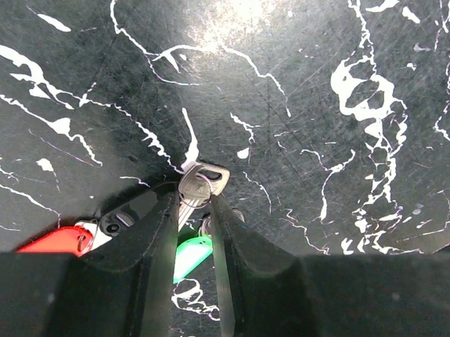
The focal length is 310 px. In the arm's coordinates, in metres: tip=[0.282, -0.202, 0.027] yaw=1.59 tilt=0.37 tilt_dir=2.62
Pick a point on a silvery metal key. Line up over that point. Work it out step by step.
Silvery metal key: pixel (203, 181)
Going straight down, the gripper lands at: (191, 191)
Gap right in the picture ≈ 0.006 m
Gap up in the picture ≈ 0.006 m
Picture right, in the arm's axes = (cos(yaw), sin(yaw)) = (cos(1.59), sin(1.59)) = (-0.019, 1.000)
Picture up, in the arm's axes = (-sin(yaw), cos(yaw)) = (-1.000, -0.019)
Move = gap right × picture right + gap up × picture up = 0.006 × (-0.019, 1.000) + 0.006 × (-1.000, -0.019) = (-0.006, 0.006) m
Target = tip + move = (0.282, -0.202) + (-0.006, 0.006) = (0.276, -0.196) m
Length of the move = √((-0.006)² + 0.006²) = 0.008 m
Already lined up (within 0.02 m)? 0.008 < 0.02, so yes
